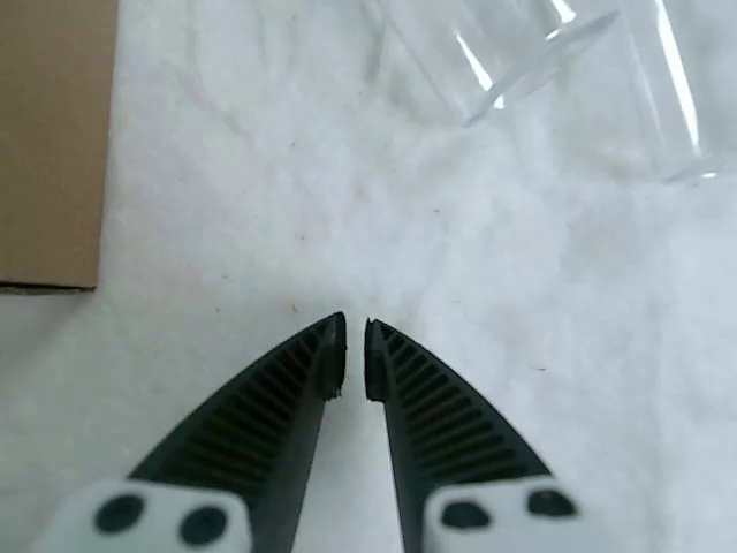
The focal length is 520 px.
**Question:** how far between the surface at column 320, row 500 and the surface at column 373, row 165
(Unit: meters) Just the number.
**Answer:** 0.11

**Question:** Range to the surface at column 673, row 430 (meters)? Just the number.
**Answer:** 0.18

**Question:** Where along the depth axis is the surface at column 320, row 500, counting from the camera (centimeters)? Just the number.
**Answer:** 17

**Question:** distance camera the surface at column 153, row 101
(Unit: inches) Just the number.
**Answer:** 7

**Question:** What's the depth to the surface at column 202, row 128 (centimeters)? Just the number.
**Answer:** 18

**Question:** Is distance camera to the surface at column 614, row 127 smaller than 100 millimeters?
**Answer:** no

